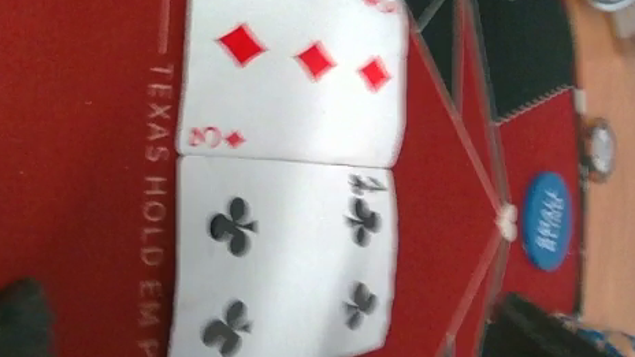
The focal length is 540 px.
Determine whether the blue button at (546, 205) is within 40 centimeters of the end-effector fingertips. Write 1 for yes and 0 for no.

1

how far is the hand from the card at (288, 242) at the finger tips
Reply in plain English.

Roughly 6.1 centimeters.

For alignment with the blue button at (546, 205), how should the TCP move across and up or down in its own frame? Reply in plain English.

The gripper should go 13.6 centimeters right and 8.4 centimeters down.

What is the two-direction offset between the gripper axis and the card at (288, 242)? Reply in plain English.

In gripper coordinates, pointing the fingers straight at the card at (288, 242) calls for a shift of 0.5 centimeters right and 3.0 centimeters down.

